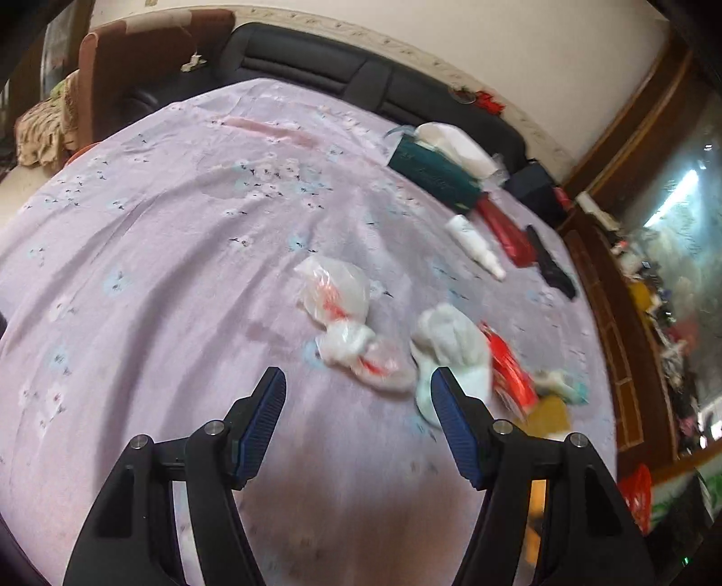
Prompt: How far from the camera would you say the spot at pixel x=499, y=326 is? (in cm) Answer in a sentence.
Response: I'd say 28.6 centimetres.

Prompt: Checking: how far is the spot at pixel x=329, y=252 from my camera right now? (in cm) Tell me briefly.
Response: Roughly 24.4 centimetres from the viewpoint.

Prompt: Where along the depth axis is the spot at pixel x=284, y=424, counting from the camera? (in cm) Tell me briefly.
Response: Looks like 15.2 centimetres.

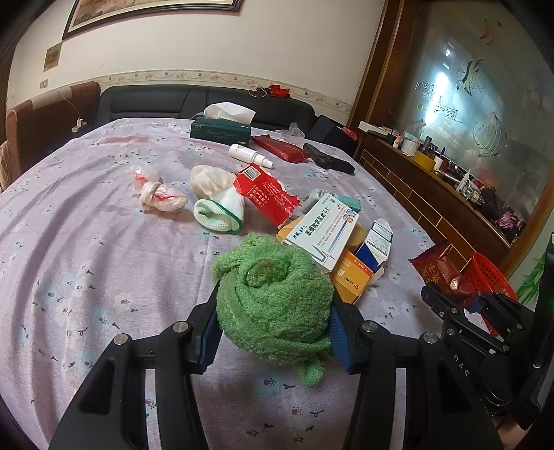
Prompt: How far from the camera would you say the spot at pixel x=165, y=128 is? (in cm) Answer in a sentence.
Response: I'd say 49.7 centimetres.

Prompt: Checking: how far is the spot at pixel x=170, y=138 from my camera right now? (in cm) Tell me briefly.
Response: Roughly 43.3 centimetres from the viewpoint.

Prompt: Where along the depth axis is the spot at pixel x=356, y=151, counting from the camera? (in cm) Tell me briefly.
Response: Looks like 136.6 centimetres.

